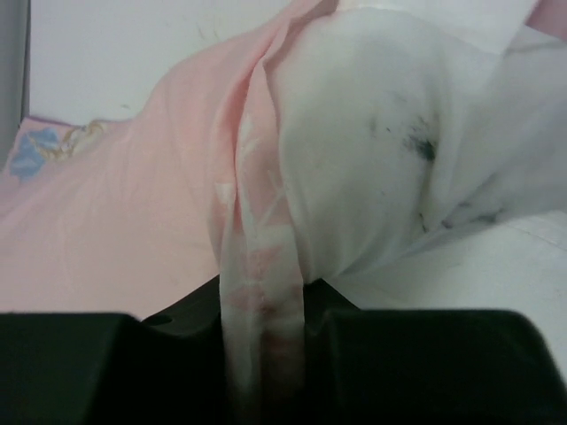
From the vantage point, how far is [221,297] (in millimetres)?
90

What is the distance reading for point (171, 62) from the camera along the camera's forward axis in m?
0.337

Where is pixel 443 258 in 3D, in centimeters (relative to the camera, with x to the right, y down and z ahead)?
(11.5, 3.0, 25.3)

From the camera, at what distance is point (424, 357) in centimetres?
3.1

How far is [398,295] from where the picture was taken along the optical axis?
10.07 inches

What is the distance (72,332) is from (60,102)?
50.4 cm

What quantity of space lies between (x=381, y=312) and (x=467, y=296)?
255 millimetres

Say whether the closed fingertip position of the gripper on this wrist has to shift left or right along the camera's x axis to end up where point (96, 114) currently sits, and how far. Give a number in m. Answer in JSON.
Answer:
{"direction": "left", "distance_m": 0.222}

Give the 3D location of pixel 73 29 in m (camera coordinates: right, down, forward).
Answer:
(-0.232, -0.205, 0.374)

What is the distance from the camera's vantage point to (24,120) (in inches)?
18.08

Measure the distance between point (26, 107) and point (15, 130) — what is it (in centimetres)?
6.0

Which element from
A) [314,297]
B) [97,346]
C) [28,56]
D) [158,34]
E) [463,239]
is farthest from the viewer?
[28,56]

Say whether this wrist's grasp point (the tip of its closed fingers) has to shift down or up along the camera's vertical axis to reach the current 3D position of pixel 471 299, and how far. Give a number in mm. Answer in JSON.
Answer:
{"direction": "down", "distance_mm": 44}

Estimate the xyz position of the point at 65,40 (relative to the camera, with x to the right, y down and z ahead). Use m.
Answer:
(-0.250, -0.200, 0.387)

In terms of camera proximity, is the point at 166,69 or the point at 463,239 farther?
the point at 166,69

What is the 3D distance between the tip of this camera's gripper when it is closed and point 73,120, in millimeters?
414

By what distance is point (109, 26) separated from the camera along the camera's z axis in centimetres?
35.2

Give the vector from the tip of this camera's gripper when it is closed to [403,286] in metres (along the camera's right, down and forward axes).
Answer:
(0.093, 0.035, 0.106)

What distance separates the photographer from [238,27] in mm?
293

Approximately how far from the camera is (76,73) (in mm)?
400

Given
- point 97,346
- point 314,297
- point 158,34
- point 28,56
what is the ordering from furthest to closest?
1. point 28,56
2. point 158,34
3. point 314,297
4. point 97,346

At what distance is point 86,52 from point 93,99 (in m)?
0.051

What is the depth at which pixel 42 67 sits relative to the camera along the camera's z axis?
1.388 feet

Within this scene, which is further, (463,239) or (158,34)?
(158,34)

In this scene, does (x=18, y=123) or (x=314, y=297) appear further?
(x=18, y=123)

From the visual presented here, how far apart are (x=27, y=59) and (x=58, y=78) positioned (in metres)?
0.066

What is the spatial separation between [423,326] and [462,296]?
0.253 m
